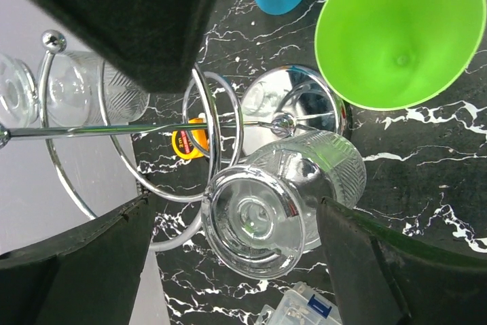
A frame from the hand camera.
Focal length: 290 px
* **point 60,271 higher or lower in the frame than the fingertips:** Lower.
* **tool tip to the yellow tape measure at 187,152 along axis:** 8.7 in.
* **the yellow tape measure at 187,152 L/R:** Left.
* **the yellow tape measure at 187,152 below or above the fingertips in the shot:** Above.
